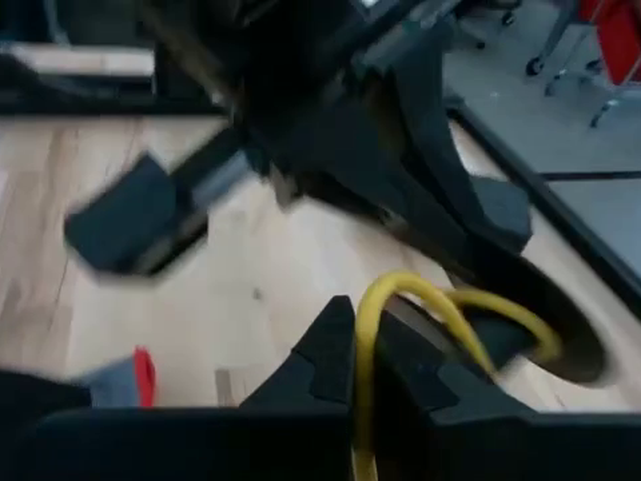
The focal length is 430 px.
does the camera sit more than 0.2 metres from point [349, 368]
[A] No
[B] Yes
A
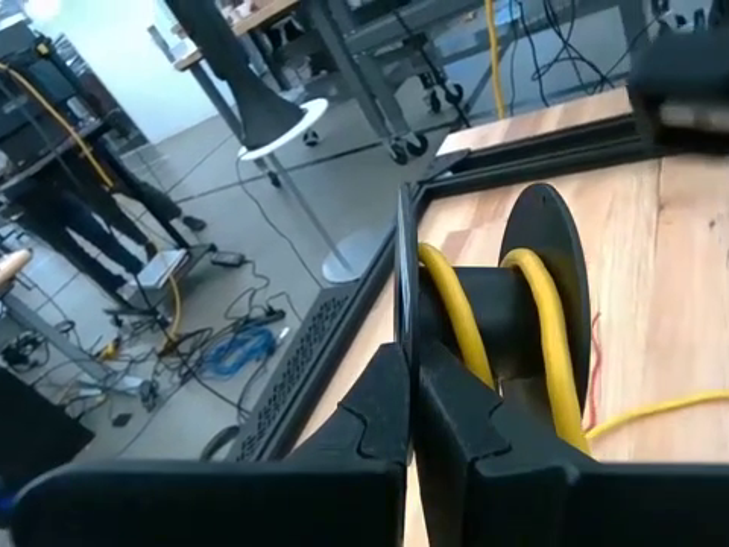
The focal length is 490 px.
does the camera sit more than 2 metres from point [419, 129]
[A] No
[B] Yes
B
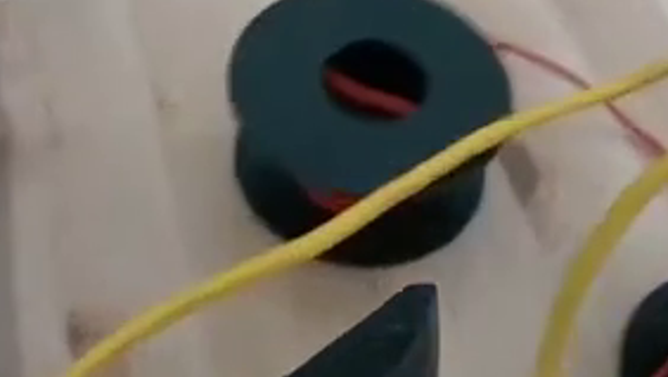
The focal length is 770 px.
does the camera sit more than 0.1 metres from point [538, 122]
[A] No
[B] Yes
B
